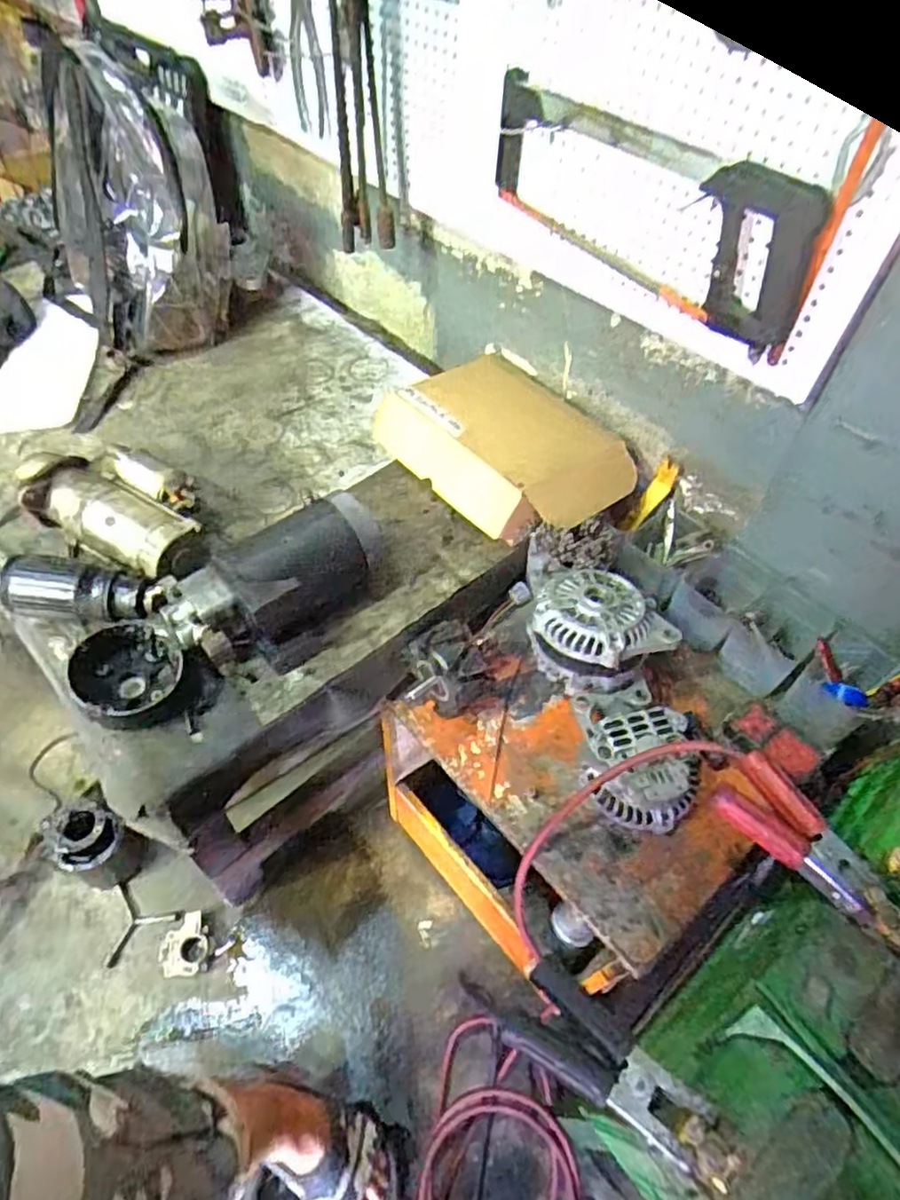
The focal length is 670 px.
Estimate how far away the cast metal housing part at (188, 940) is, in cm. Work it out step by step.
Opposite edges: (188, 913), (188, 978)
Real size ≈ 10.5 cm
Apparent size = 978 - 913 = 65 px
Distance = focal length * real size / apparent size = 670 * 10.5 / 65 = 108.2 cm
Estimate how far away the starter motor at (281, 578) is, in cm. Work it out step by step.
Opposite edges: (180, 650), (370, 517)
Real size ≈ 26.8 cm
Apparent size = sqrt((370 - 180)^2 + (650 - 517)^2) = 232 px
Distance = focal length * real size / apparent size = 670 * 26.8 / 232 = 77.4 cm
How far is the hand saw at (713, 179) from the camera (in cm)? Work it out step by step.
Opposite edges: (497, 157), (806, 278)
Real size ≈ 34.8 cm
Apparent size = sqrt((806 - 497)^2 + (278 - 157)^2) = 332 px
Distance = focal length * real size / apparent size = 670 * 34.8 / 332 = 70.2 cm
